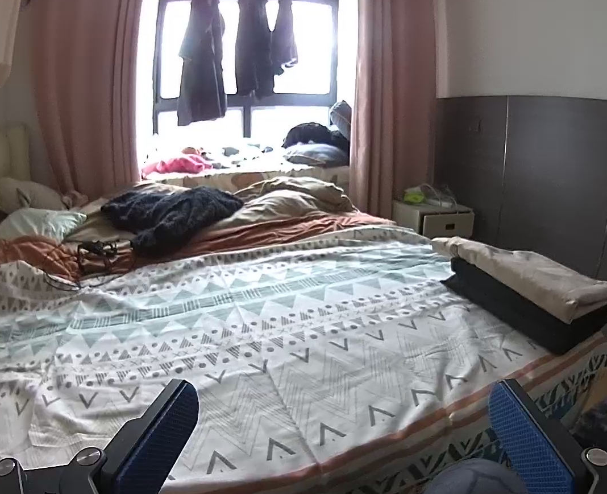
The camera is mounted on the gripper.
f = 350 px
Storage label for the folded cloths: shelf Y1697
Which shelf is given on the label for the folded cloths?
The folded cloths go on shelf Y1697.
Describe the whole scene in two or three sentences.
A bedroom is seen from just above a bed, with two blue-padded gripper fingers at the bottom edge of the view. The bed has a patterned cover, rumpled bedding with a dark garment on it, and folded cloths on the right side. Behind it, dark clothes hang in front of a bright window between pink curtains, and a small white nightstand stands by a dark wall panel.
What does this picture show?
It shows an untidy bedroom with a large bed in front of a window, viewed from behind a pair of gripper fingers.
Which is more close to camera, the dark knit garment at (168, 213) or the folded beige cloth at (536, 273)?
the folded beige cloth
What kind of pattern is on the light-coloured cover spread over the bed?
Geometric bands with triangles and zigzags
